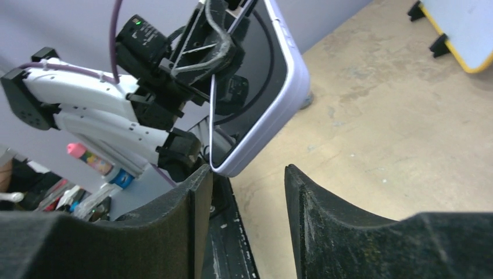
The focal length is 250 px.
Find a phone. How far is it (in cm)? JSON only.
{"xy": [259, 93], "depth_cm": 12.2}
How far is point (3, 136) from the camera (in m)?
0.753
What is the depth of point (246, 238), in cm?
43.0
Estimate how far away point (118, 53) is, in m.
0.300
